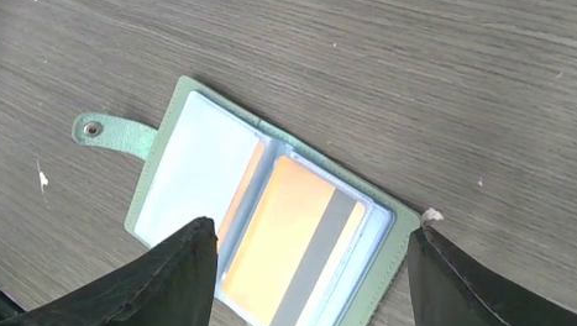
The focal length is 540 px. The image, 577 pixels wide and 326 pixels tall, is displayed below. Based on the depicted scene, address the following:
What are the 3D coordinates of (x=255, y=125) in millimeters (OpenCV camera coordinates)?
(-17, -20, 290)

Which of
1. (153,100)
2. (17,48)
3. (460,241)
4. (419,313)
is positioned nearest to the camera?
(419,313)

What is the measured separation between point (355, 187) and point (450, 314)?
0.534ft

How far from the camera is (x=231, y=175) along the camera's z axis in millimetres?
289

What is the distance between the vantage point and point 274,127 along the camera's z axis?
0.28 metres

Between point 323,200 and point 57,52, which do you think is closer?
point 323,200

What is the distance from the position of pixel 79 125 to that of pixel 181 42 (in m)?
0.08

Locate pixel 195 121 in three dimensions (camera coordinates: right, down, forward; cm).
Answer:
(-5.1, -2.3, 30.0)

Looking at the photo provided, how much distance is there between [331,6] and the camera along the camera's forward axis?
27.1cm

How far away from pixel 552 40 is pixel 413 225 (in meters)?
0.10

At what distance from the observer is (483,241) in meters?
0.23

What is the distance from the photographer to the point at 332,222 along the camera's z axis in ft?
0.85

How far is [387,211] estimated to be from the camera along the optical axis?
9.75 inches

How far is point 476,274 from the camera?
0.332 feet

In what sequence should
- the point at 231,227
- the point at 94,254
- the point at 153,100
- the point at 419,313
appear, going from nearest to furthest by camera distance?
the point at 419,313
the point at 231,227
the point at 153,100
the point at 94,254

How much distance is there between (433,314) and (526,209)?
133mm

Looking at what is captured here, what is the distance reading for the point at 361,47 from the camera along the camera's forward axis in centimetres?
26.3

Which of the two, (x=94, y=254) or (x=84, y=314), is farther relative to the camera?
(x=94, y=254)

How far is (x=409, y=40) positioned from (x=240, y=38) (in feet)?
0.32

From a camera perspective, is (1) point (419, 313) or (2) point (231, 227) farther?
(2) point (231, 227)

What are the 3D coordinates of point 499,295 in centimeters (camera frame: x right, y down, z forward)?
(3.7, 2.3, 9.0)

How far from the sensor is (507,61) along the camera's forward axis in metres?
0.23
